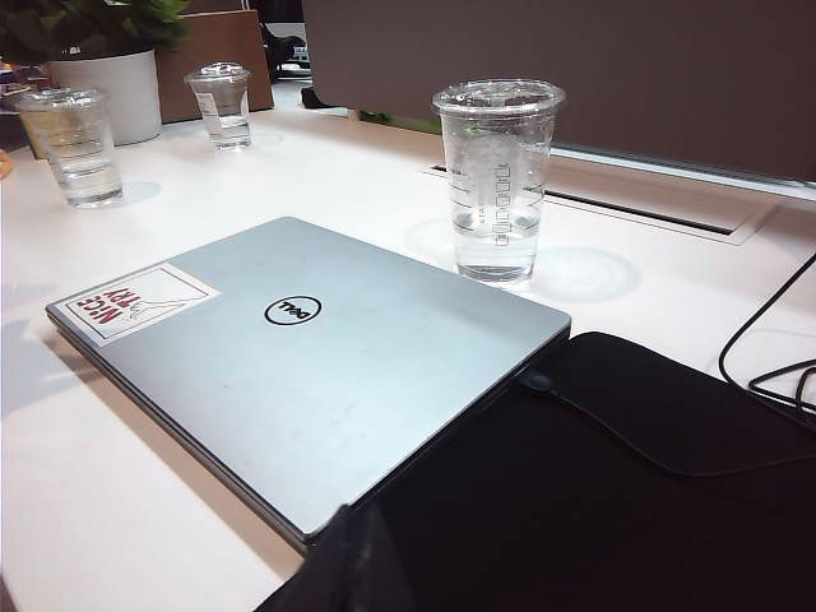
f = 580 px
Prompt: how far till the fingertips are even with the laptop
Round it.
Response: About 23 cm

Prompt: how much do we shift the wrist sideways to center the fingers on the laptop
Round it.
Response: Left by 6 cm

